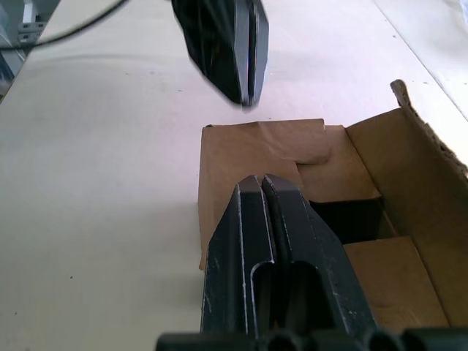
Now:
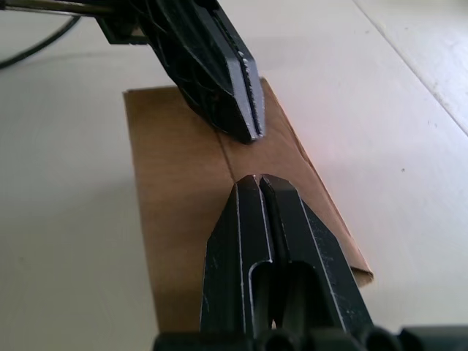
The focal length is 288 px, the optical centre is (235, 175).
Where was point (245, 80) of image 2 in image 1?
moved
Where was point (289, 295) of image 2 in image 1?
on the gripper
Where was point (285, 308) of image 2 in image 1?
on the gripper
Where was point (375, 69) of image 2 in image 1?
[434, 119]
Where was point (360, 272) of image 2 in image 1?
on the gripper
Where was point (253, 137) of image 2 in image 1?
moved
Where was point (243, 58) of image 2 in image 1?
moved
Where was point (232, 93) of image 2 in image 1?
moved
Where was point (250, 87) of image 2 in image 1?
moved
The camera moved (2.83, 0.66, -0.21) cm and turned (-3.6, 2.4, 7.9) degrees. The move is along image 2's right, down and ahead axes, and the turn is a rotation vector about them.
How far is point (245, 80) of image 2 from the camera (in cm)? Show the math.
In image 1: it moved, so can't triangulate
Estimated depth ≈ 11.4 cm
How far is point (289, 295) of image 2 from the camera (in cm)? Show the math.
In image 1: it moves with the camera, so can't triangulate
Estimated depth ≈ 6.2 cm
